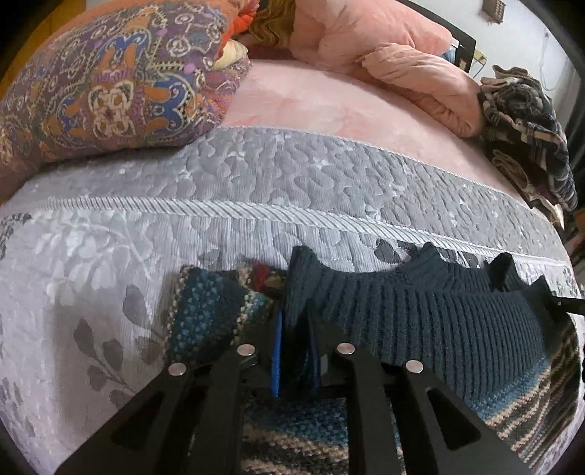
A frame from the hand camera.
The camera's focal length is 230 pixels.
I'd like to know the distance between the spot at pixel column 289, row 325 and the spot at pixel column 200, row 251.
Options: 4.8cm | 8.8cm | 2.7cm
8.8cm

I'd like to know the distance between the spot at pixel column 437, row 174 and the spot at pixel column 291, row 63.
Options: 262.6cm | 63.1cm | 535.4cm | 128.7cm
63.1cm

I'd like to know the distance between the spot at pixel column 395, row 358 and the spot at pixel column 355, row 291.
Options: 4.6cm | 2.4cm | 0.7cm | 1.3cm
4.6cm

